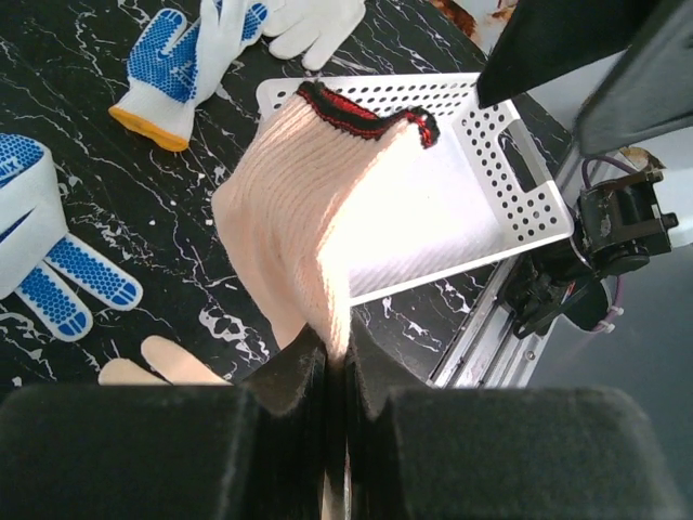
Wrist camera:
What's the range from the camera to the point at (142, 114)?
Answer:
~39.2 cm
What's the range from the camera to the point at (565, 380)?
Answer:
~47.6 cm
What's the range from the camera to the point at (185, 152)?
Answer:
~40.9 cm
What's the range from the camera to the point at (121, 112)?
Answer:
~38.7 cm
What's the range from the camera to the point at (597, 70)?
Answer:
~62.5 cm
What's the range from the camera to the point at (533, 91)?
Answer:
~70.2 cm
